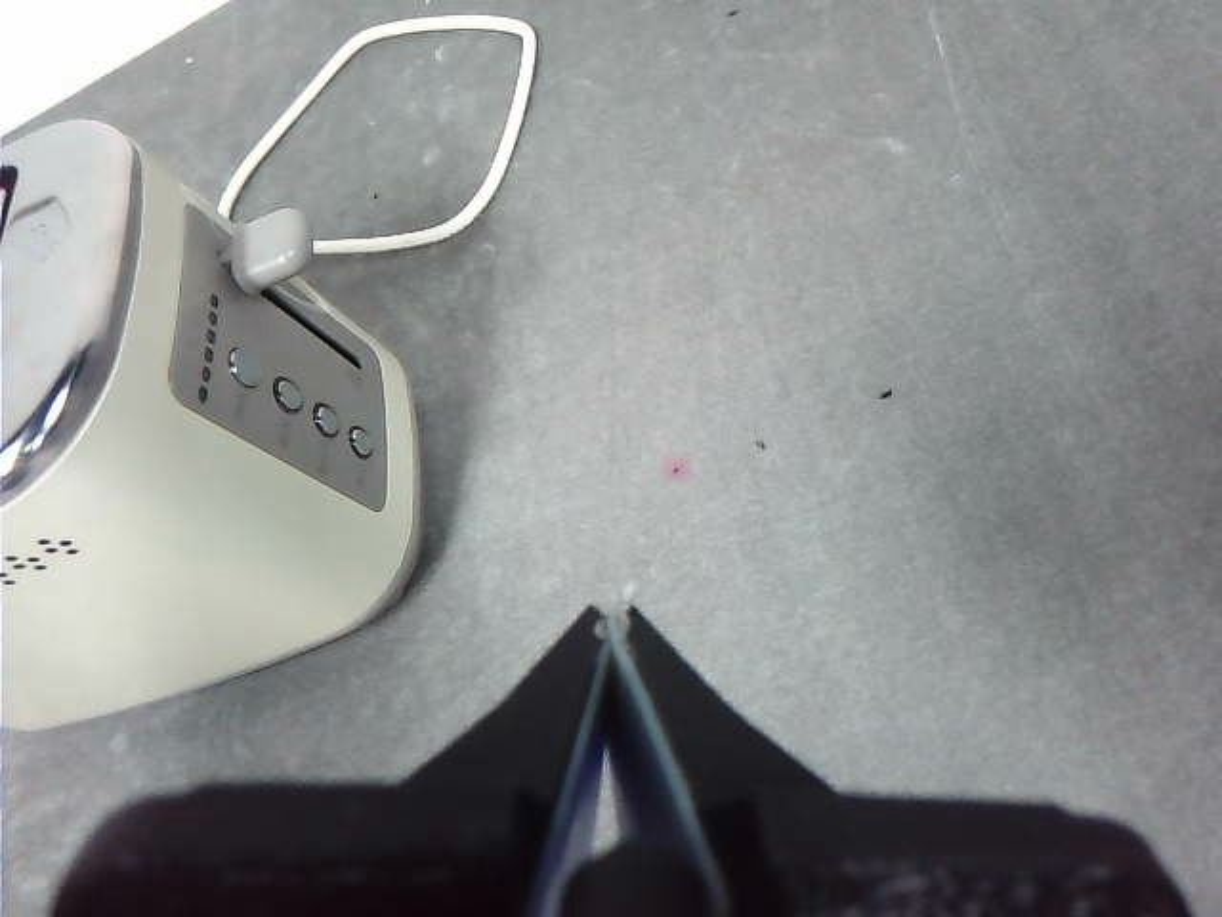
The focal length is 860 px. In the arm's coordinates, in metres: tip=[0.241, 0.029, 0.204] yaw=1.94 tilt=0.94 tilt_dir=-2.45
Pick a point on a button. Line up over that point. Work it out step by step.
Button: pixel (245, 367)
Going straight down, the gripper lands at: (847, 791)
Gap right in the picture ≈ -0.165 m
Gap up in the picture ≈ 0.126 m
Picture right, in the arm's axes = (cos(yaw), sin(yaw)) = (cos(1.94), sin(1.94)) = (-0.361, 0.933)
Picture up, in the arm's axes = (-sin(yaw), cos(yaw)) = (-0.933, -0.361)
Move = gap right × picture right + gap up × picture up = -0.165 × (-0.361, 0.933) + 0.126 × (-0.933, -0.361) = (-0.058, -0.199) m
Goal = tip + move = (0.241, 0.029) + (-0.058, -0.199) = (0.183, -0.170) m
Length of the move = √((-0.058)² + (-0.199)²) = 0.207 m
Lined up to begin with (within 0.02 m)? 0.207 ≥ 0.02, so no
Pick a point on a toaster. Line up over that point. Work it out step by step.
Toaster: pixel (174, 497)
Going straight down, the gripper lands at: (847, 791)
Gap right in the picture ≈ -0.173 m
Gap up in the picture ≈ 0.076 m
Picture right, in the arm's axes = (cos(yaw), sin(yaw)) = (cos(1.94), sin(1.94)) = (-0.361, 0.933)
Picture up, in the arm's axes = (-sin(yaw), cos(yaw)) = (-0.933, -0.361)
Move = gap right × picture right + gap up × picture up = -0.173 × (-0.361, 0.933) + 0.076 × (-0.933, -0.361) = (-0.008, -0.189) m
Goal = tip + move = (0.241, 0.029) + (-0.008, -0.189) = (0.233, -0.160) m
Length of the move = √((-0.008)² + (-0.189)²) = 0.189 m
Lined up to begin with (within 0.02 m)? 0.189 ≥ 0.02, so no
